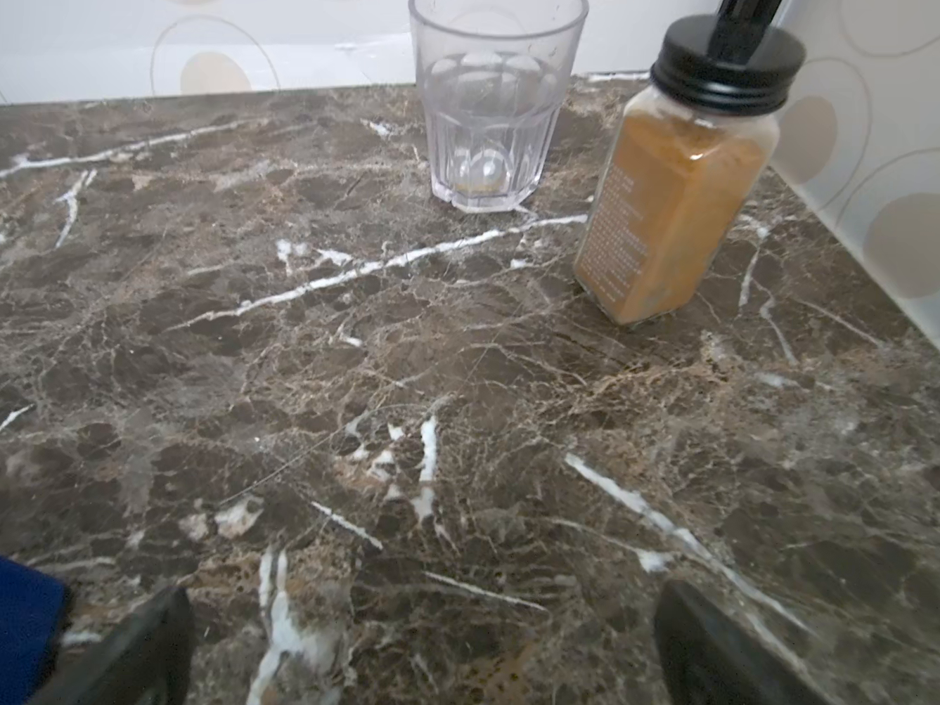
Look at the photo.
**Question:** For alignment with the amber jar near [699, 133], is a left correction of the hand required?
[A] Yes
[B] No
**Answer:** B

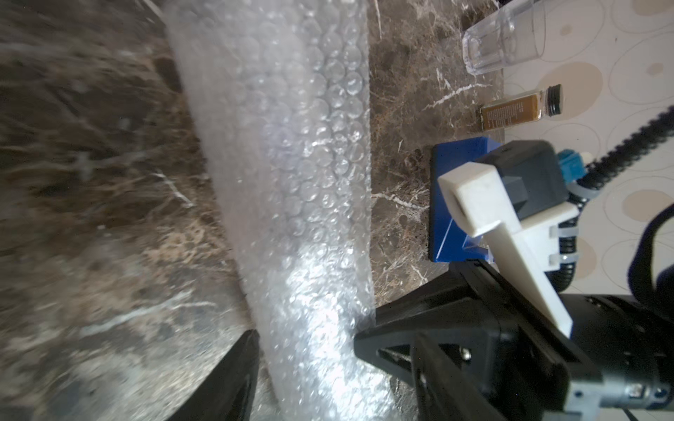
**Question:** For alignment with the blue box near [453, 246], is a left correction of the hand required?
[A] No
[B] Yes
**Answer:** A

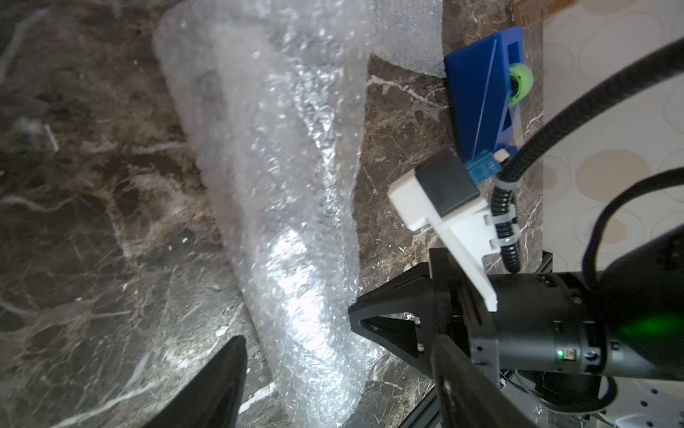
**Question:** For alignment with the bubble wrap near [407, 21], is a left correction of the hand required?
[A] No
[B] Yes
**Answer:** A

